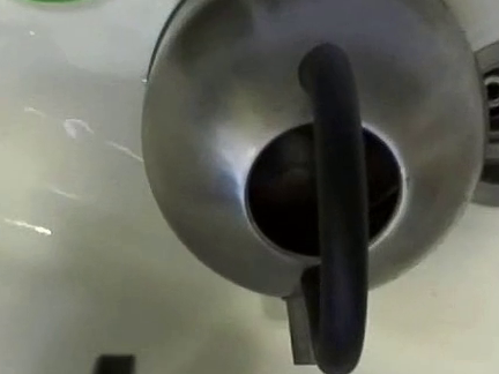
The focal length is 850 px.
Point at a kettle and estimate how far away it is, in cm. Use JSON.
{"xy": [274, 74], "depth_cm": 41.3}
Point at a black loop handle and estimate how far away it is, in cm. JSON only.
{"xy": [336, 282], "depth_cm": 34.2}
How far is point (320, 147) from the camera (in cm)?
34.6
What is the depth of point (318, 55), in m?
0.37
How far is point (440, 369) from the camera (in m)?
0.61
